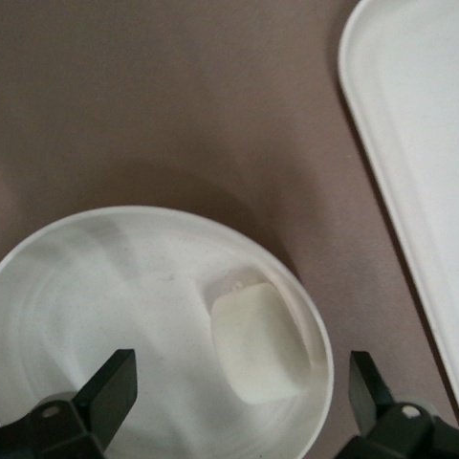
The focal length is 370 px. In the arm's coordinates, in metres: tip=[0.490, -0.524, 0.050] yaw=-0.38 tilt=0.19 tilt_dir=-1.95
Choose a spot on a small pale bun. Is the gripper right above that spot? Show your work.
Small pale bun: at (258, 340)
Where the gripper would land: (247, 326)
Offset right in the picture ≈ 0.006 m
Offset up in the picture ≈ -0.008 m
Picture right, in the arm's axes = (cos(yaw), sin(yaw)) = (cos(-0.38), sin(-0.38)) = (0.929, -0.371)
Picture up, in the arm's axes = (-sin(yaw), cos(yaw)) = (0.371, 0.929)
Move = offset right * picture right + offset up * picture up = 0.006 * (0.929, -0.371) + (-0.008) * (0.371, 0.929) = (0.003, -0.010) m
Goal = tip + move = (0.490, -0.524) + (0.003, -0.010) = (0.493, -0.534) m
Distance to move = sqrt(0.003^2 + (-0.010)^2) = 0.010 m
Lined up (within 0.02 m)? 0.010 < 0.02, so yes
